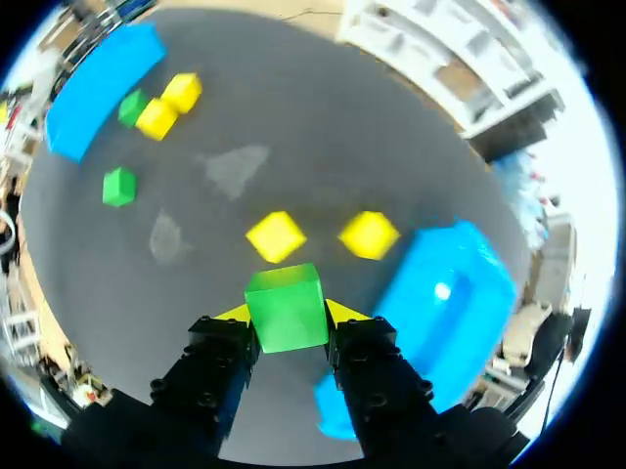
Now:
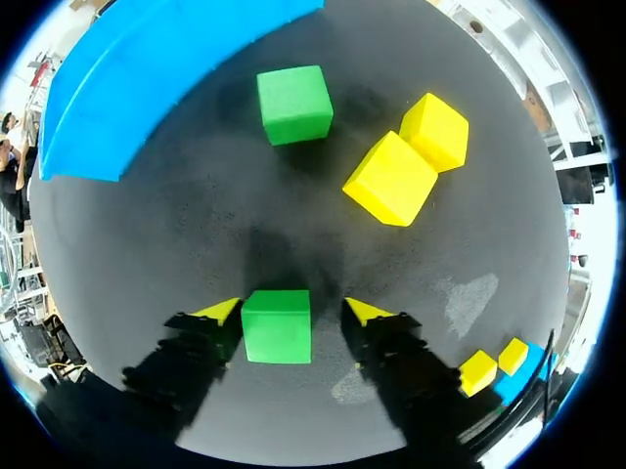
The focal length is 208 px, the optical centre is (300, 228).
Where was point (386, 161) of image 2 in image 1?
[145, 118]
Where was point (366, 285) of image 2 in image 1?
[152, 169]
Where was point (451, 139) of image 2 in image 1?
[172, 98]
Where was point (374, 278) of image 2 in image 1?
[155, 165]
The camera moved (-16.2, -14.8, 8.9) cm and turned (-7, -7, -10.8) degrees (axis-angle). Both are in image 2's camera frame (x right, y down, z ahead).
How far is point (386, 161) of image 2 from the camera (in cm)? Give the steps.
Same point in image 1: (145, 118)
Lens distortion: too large to triangulate
Depth ≈ 7.2 cm
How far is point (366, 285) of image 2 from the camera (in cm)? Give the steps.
Same point in image 1: (152, 169)
Lens distortion: too large to triangulate
Depth ≈ 10.2 cm
